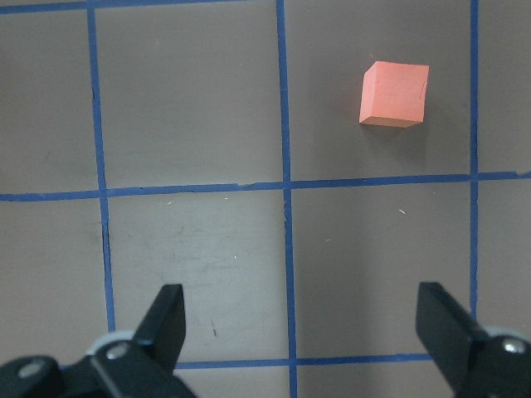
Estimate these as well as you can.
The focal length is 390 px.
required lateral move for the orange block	Right
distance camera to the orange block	43.3cm
